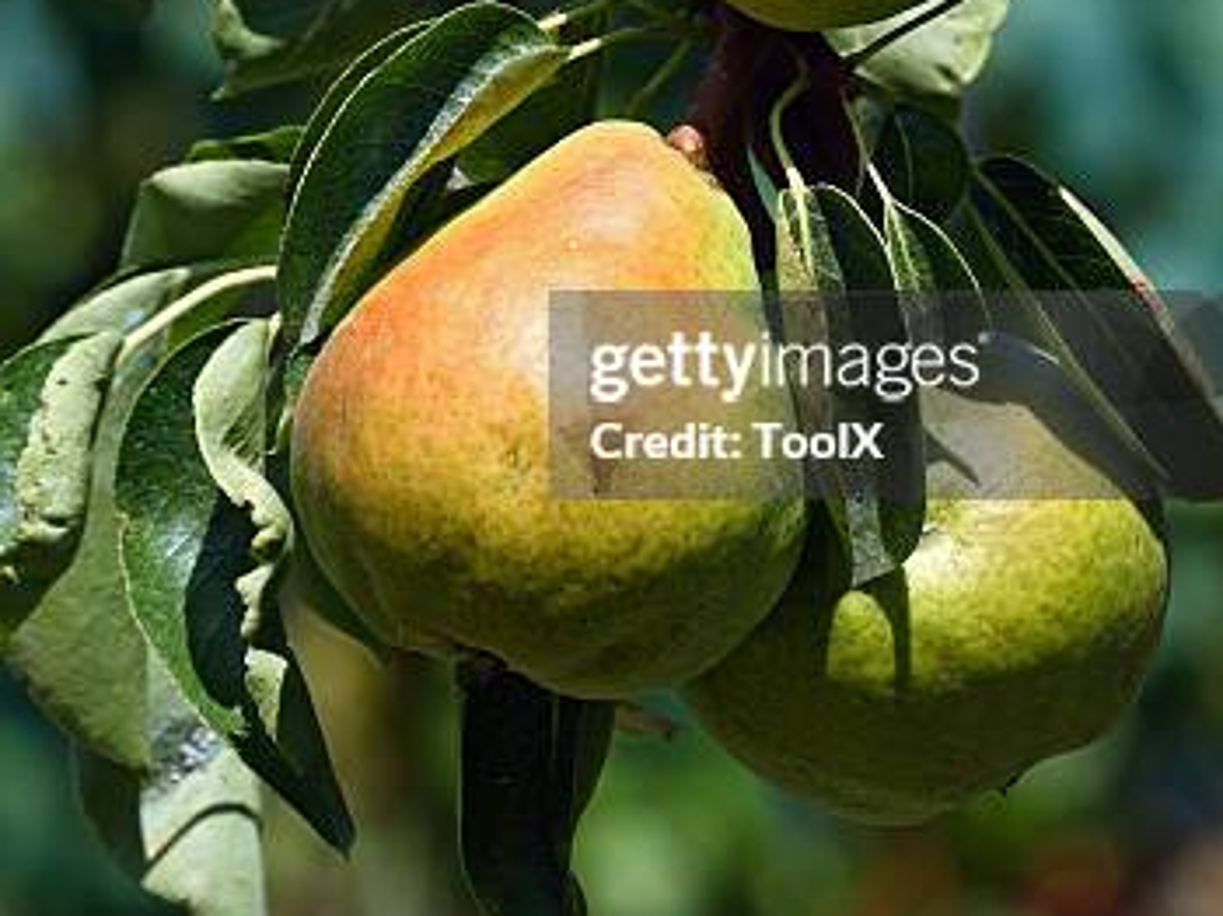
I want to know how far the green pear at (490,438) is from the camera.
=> It's about 29.1 inches away.
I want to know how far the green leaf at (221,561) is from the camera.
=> It's about 31.9 inches away.
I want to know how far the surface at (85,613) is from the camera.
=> It's about 33.7 inches away.
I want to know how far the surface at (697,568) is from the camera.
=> It's about 29.6 inches away.
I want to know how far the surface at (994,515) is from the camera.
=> It's about 31.4 inches away.
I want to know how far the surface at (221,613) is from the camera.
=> It's about 31.7 inches away.
